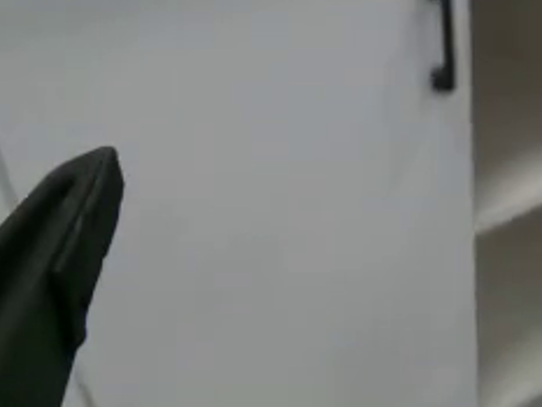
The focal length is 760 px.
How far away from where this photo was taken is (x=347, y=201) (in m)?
0.661

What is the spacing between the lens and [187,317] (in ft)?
2.070

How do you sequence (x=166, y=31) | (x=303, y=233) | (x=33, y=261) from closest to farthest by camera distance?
(x=33, y=261), (x=166, y=31), (x=303, y=233)

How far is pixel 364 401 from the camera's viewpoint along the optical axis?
2.500 ft

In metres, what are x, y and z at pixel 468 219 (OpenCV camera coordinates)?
(0.193, 0.016, 0.734)

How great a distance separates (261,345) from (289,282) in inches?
2.45

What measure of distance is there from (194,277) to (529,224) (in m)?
0.713

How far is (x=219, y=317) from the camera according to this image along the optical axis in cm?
64.5

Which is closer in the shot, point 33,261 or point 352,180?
point 33,261

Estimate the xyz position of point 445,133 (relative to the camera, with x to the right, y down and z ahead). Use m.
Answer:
(0.158, -0.063, 0.683)

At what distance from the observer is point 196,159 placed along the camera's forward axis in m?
0.584

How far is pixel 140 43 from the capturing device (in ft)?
1.756

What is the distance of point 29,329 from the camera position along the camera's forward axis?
9.8 cm

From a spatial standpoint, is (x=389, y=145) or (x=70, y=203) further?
(x=389, y=145)

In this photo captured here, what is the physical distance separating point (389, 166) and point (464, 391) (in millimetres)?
313

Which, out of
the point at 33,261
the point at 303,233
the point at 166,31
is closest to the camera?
the point at 33,261

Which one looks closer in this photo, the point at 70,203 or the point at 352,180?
the point at 70,203

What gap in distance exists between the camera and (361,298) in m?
0.708

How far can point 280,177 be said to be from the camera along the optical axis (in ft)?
2.041

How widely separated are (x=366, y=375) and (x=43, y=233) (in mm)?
671

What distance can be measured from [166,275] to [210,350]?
86 mm

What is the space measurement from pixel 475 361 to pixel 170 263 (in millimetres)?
390

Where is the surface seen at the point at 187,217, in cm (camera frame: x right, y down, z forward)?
(-6.3, 1.1, 59.8)
